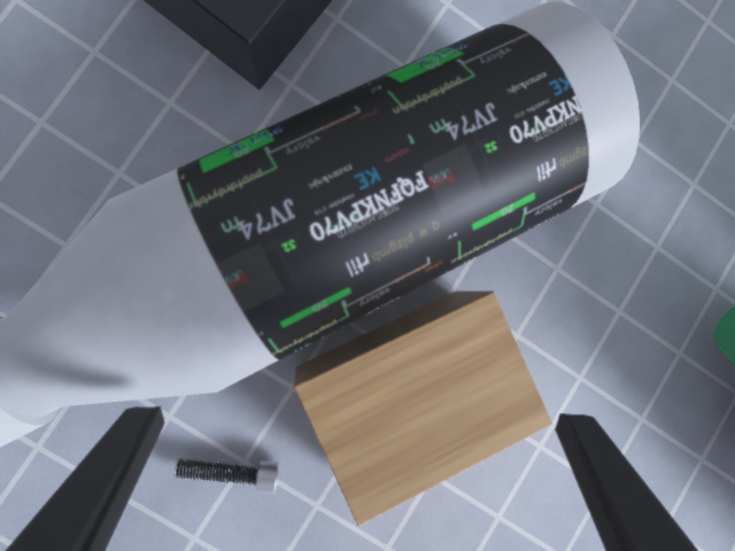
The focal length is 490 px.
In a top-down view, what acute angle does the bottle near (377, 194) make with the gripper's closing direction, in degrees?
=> 28 degrees
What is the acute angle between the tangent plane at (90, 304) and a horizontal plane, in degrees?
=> 24 degrees
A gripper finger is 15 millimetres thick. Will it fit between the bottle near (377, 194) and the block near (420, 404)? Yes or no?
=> No
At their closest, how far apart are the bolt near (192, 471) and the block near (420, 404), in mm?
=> 17 millimetres
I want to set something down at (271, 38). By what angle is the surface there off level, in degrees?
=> 90 degrees
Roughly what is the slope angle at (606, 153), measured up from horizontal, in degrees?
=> 40 degrees
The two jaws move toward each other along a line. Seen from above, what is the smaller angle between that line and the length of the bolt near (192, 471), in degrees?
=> 7 degrees
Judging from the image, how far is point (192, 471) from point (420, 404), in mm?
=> 73 millimetres
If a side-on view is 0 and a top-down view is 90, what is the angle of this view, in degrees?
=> 83 degrees
